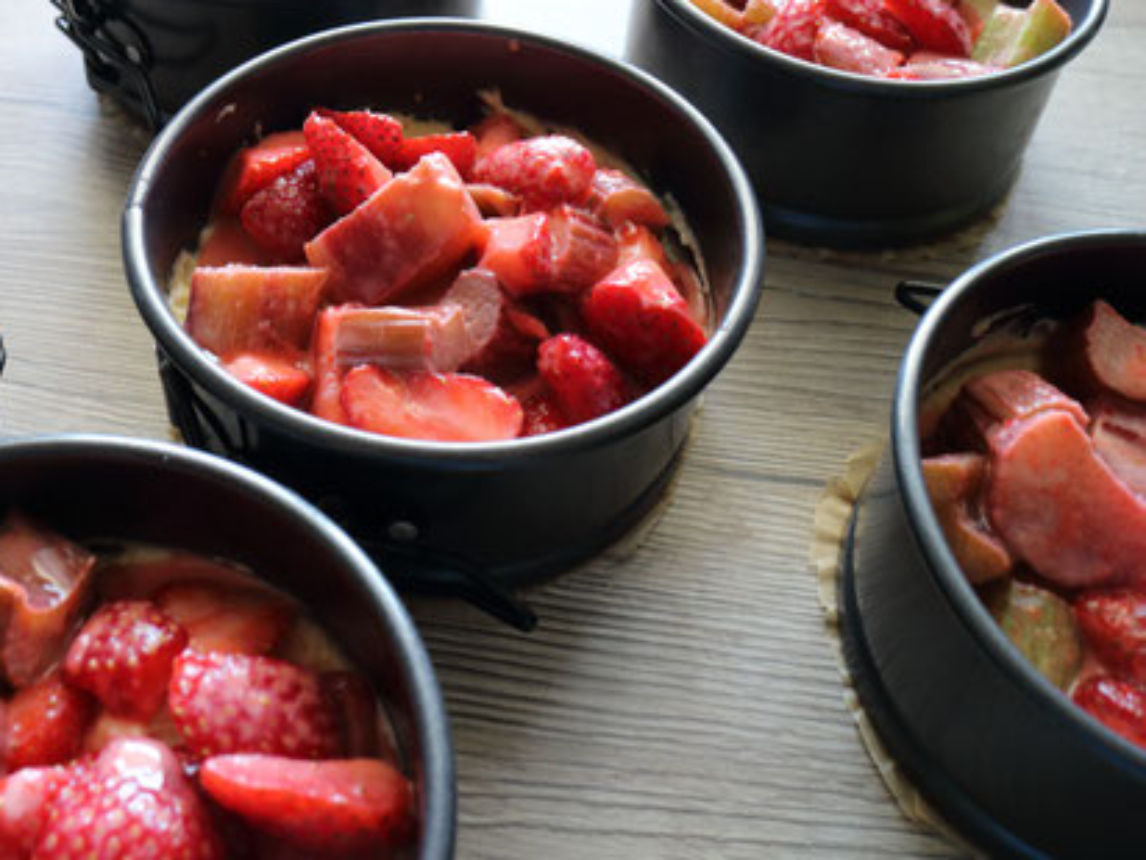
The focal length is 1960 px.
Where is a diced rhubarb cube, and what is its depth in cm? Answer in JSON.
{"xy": [399, 235], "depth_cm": 37.6}
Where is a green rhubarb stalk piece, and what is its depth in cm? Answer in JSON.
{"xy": [1022, 32], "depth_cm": 44.5}
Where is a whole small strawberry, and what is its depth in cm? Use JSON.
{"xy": [251, 708], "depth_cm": 30.5}
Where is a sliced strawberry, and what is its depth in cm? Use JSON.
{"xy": [315, 800], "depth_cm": 29.0}
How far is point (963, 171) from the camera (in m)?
0.439
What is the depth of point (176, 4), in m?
0.439
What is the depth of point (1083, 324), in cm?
37.5
